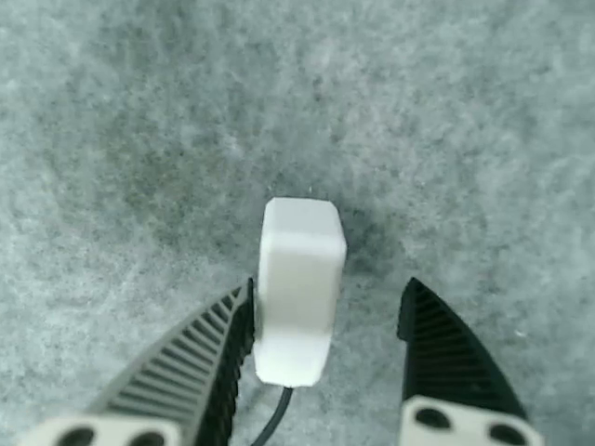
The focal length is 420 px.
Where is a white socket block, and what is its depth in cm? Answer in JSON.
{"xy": [297, 280], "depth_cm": 10.5}
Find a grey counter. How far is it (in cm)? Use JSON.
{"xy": [140, 111], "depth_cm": 11.8}
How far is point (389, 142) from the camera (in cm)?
11.6
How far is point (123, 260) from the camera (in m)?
0.135
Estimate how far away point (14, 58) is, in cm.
11.4
